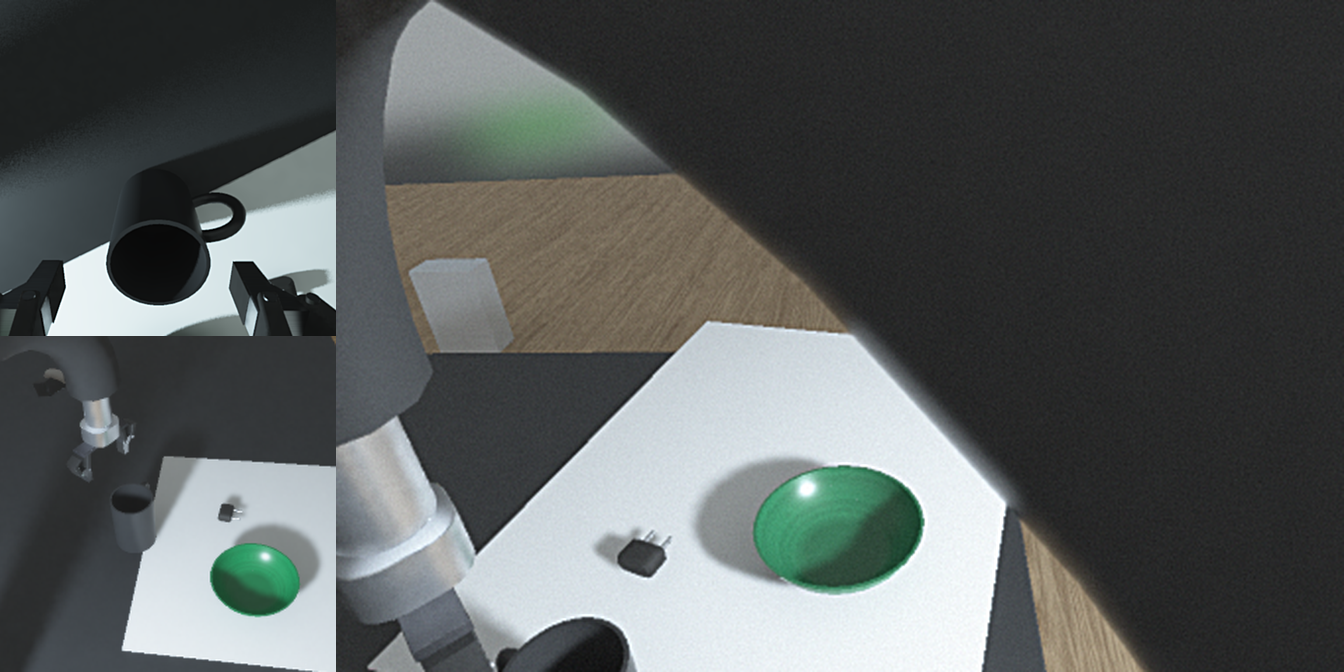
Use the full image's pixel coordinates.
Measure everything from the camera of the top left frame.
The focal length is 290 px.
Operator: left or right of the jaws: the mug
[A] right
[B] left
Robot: A
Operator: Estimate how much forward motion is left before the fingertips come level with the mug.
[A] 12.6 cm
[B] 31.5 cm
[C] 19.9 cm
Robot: A
